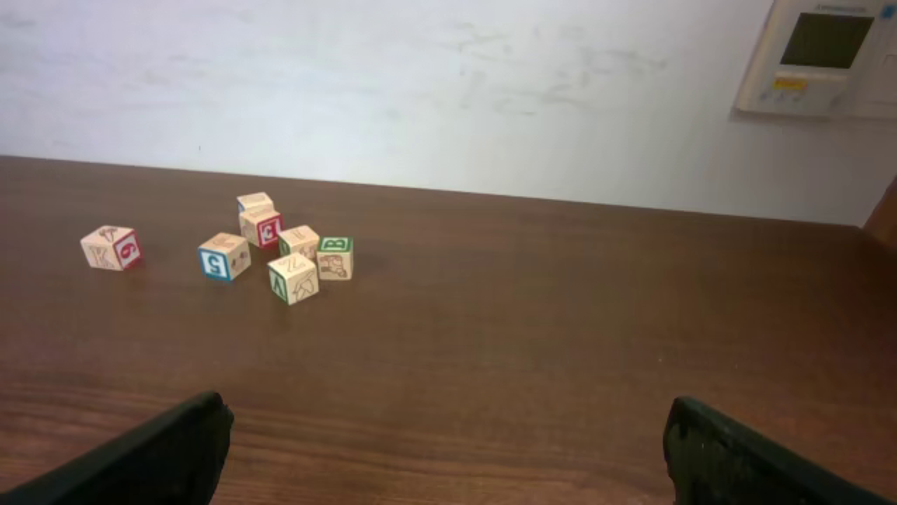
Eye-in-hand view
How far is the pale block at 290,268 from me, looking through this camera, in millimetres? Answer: 385 millimetres
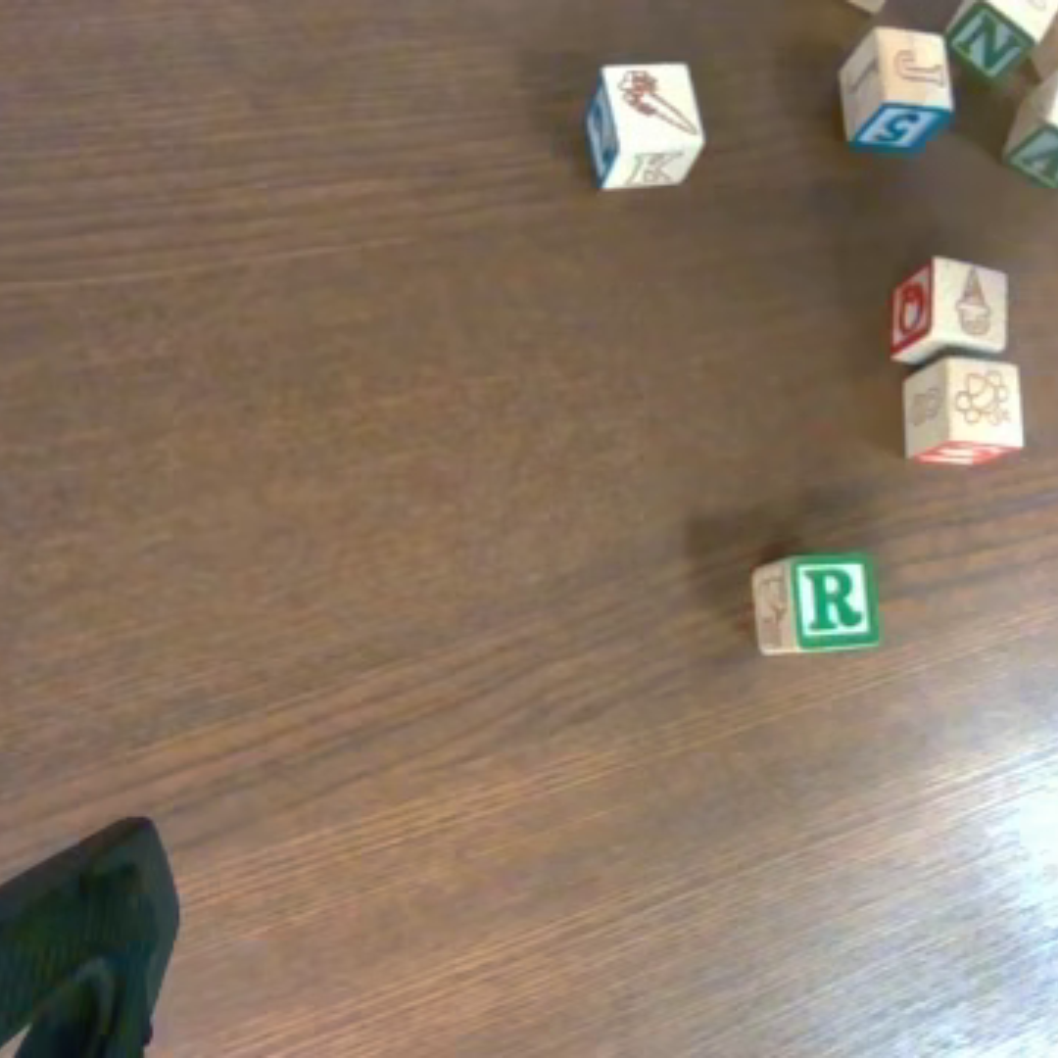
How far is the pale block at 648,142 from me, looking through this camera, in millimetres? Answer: 316 millimetres
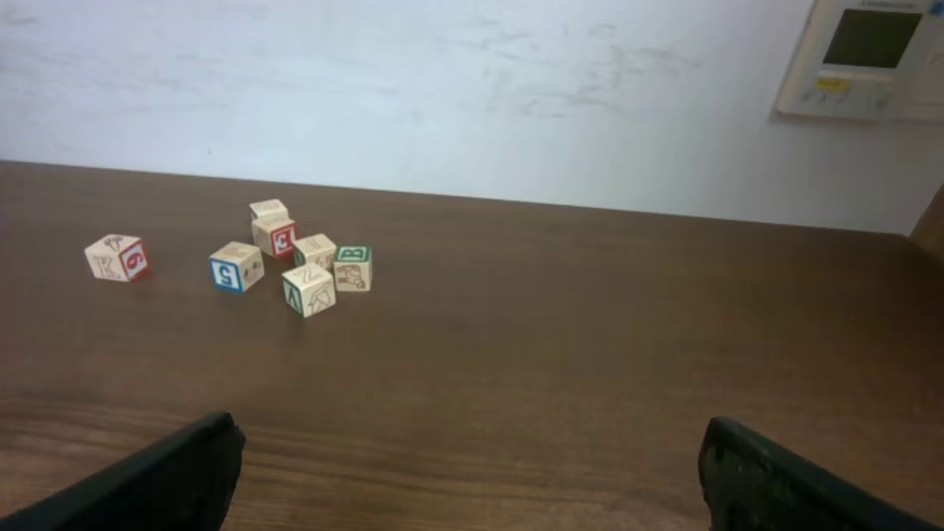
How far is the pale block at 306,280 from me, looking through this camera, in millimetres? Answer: 383 millimetres
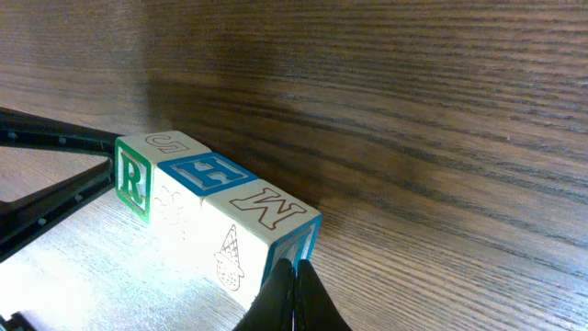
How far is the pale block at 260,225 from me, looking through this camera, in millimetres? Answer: 91 millimetres
